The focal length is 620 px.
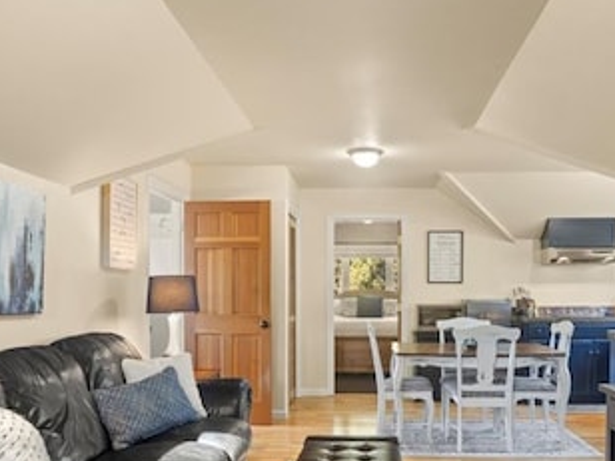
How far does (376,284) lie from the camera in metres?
10.4

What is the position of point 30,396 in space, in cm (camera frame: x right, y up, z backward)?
(-121, -74, -278)

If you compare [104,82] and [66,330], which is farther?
[66,330]

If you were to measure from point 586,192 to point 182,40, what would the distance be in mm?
4923

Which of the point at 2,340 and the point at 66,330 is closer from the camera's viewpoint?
the point at 2,340

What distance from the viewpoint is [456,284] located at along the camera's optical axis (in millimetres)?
7204

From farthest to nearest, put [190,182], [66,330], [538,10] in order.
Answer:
[190,182] → [66,330] → [538,10]

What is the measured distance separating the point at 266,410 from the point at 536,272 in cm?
369

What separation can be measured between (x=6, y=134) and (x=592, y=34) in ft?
8.56

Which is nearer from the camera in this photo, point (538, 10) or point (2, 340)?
point (538, 10)

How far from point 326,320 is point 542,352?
2.92 m

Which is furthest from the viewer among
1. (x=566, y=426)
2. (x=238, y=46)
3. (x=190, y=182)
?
(x=190, y=182)

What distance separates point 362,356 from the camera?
7.57m

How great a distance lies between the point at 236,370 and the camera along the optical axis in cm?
566

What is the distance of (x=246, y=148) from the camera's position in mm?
5364

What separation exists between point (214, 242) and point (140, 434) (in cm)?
284

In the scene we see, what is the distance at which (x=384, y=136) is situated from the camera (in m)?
4.80

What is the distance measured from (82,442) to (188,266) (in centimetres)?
297

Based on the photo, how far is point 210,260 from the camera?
582cm

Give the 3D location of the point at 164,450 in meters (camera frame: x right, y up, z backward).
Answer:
(-0.67, -1.04, -2.88)

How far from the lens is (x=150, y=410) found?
323 cm

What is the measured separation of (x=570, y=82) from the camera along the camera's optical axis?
2.97 m

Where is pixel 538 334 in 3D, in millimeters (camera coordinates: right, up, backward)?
(2540, -1139, -6472)
